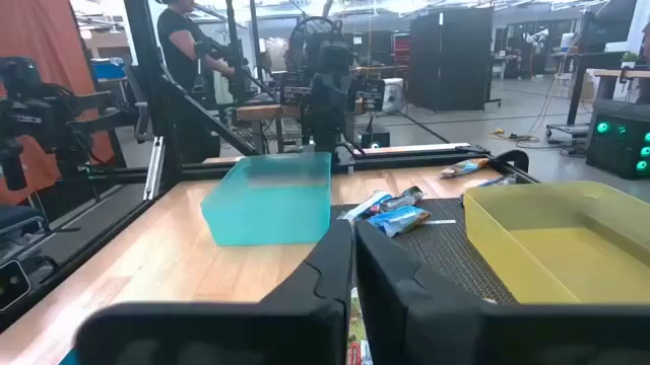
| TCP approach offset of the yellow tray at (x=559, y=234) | 0.287 m. |
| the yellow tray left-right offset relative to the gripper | Right 0.303 m. |
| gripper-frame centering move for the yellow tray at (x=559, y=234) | Right 0.303 m, then down 0.166 m. |
